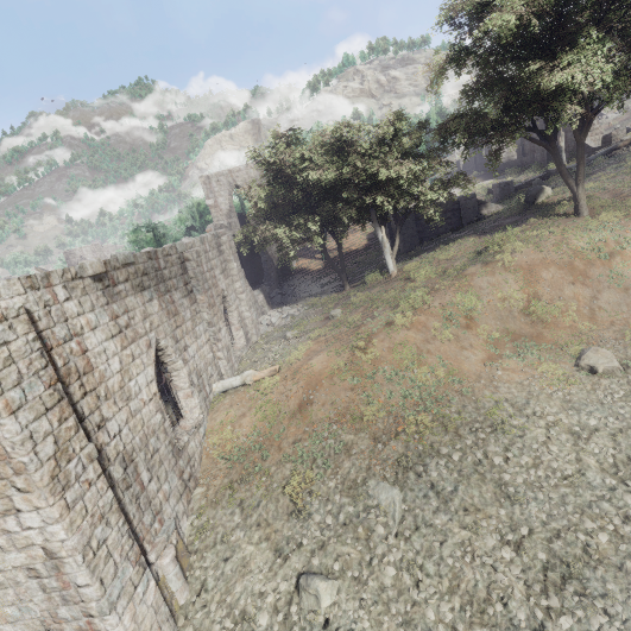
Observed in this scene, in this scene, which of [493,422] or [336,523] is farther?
[493,422]

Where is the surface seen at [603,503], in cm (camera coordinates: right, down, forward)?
(680, 443, 876)

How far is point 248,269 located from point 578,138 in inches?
1071

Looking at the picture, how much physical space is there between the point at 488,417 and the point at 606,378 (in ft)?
14.4

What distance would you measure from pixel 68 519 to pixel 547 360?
14.4 m

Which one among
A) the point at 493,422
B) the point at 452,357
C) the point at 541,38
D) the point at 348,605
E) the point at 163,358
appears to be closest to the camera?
the point at 348,605

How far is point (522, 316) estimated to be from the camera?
1501 centimetres

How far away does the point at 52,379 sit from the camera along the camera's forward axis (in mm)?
7596

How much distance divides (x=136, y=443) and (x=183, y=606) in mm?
4175

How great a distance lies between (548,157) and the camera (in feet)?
132

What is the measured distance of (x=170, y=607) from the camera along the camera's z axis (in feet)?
30.7

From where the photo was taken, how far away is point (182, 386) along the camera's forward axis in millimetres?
13191

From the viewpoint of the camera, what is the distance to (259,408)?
13529mm

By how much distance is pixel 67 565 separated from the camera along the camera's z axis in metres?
7.23

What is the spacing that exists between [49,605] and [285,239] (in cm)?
1705

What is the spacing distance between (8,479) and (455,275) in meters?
16.6

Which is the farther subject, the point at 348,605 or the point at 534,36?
the point at 534,36

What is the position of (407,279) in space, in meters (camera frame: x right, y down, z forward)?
(4.88, -1.90, 19.99)

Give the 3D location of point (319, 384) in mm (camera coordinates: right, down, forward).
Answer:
(146, 2453, 13579)

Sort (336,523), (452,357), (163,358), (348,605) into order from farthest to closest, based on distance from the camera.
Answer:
(452,357) > (163,358) > (336,523) > (348,605)

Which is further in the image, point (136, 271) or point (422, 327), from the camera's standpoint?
point (422, 327)

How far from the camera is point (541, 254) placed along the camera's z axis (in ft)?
52.6

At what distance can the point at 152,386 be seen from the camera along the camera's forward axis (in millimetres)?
11138
